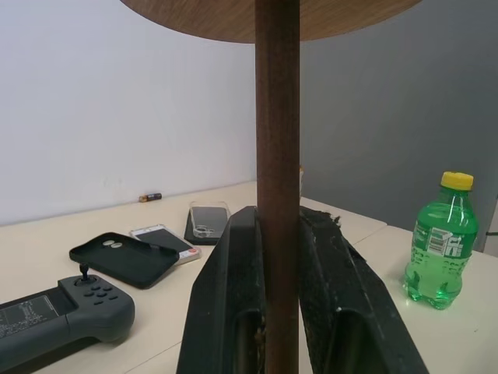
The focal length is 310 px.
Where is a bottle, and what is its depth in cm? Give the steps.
Pixel: (445, 233)
Edge pixels: (426, 300), (461, 173)
Span in the image = sqrt((461 - 426)**2 + (300 - 173)**2) = 132 px
Actual span ~ 15.8 cm
Distance = focal length * actual span / span in the image = 310 * 15.8 / 132 = 37.1 cm
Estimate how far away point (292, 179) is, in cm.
8.4
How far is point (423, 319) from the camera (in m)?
0.34
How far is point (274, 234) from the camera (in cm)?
8.4
